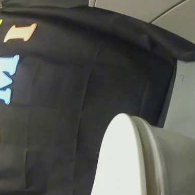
(1) So how far away from us is the spot at pixel x=88, y=71 in this picture (centimeters)?
Solution: approx. 106.9 cm
(2) Distance, the black cloth wall near x=63, y=138 to the spot at pixel x=68, y=194 (centimeters)?
Solution: approx. 46.6 cm
(3) Now find how far the spot at pixel x=88, y=26 is from the spot at pixel x=147, y=107. I need it in centimeters.
Solution: approx. 76.5 cm
(4) Estimate how far from the lens the black cloth wall near x=63, y=138 is. I need it in centimeters.
Solution: approx. 105.7 cm
(5) Taking depth into account, what's the distance between the spot at pixel x=88, y=71 and the spot at pixel x=133, y=106 (centimeters)?
Solution: approx. 39.6 cm
